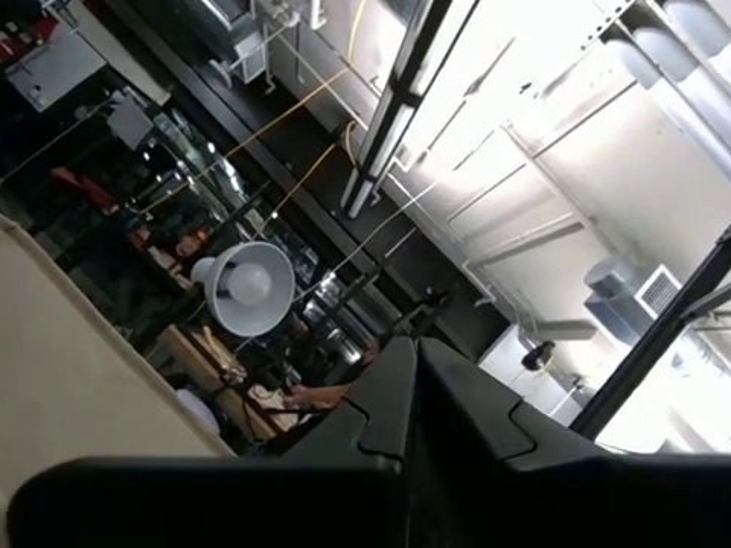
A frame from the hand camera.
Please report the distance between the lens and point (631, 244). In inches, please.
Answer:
127.8 inches, roughly.
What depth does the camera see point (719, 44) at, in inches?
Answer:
Maybe 61.0 inches.
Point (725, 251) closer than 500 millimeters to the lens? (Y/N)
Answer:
N
